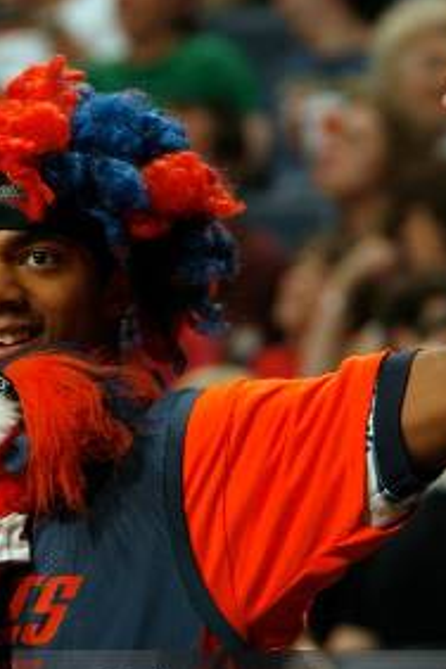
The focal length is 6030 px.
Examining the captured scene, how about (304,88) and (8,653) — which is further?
(304,88)

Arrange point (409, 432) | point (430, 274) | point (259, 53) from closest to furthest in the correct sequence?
point (409, 432), point (430, 274), point (259, 53)

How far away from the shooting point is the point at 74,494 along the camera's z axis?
21.9 feet

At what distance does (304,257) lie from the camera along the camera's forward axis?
1648cm

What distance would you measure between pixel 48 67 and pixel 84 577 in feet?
2.91

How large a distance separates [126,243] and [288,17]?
1303 cm

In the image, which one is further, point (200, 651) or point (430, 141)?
point (430, 141)

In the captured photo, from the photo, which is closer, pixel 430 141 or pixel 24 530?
pixel 24 530

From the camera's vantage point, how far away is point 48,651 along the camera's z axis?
21.6ft

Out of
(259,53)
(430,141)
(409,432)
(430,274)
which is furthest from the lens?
(259,53)

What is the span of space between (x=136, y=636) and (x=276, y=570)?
169mm

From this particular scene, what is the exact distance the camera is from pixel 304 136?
18511 mm

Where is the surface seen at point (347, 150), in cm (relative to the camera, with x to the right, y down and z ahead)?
(35, -51, 1688)

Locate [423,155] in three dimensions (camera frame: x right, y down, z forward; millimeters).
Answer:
(557, -498, 16794)

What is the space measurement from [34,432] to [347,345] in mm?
8609

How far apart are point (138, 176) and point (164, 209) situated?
0.26 feet

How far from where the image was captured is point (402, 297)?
1380cm

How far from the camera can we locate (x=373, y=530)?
6543mm

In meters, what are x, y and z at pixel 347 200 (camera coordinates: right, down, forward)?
(0.35, -0.38, 17.02)

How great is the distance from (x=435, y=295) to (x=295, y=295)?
2.57 meters

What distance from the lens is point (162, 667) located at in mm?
6563

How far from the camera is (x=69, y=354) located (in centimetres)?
689

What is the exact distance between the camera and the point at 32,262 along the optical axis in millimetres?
7052
